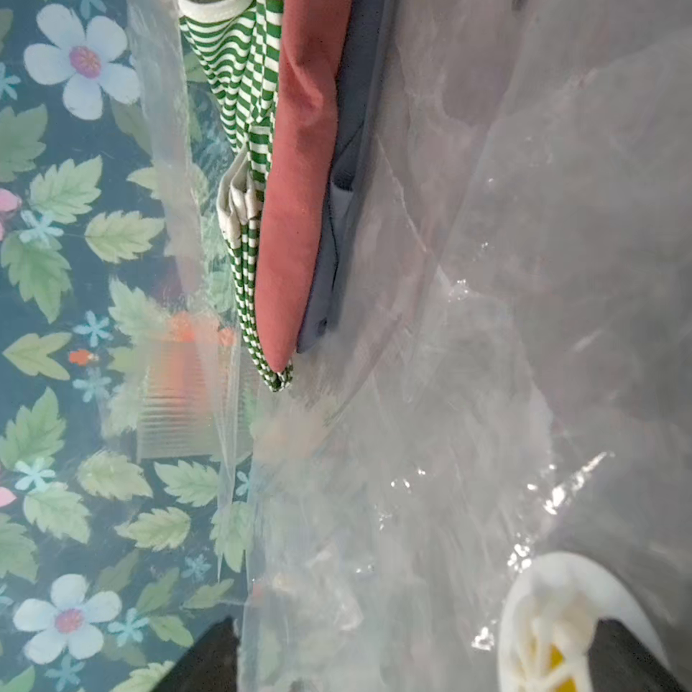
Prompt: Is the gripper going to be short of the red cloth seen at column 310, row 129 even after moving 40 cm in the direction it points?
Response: No

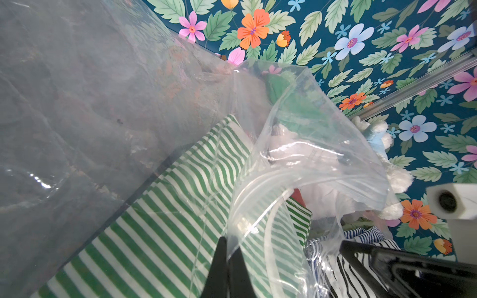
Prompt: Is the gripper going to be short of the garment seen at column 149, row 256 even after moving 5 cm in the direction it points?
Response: No

